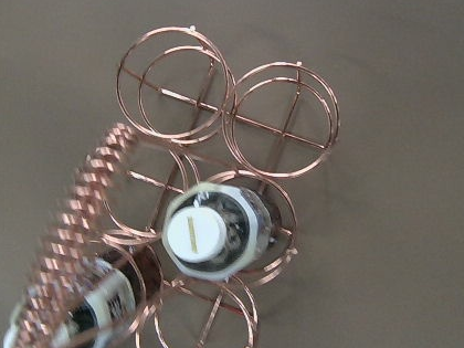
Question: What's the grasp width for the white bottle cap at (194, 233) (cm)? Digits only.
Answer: 3.8

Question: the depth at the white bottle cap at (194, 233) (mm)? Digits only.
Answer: 318

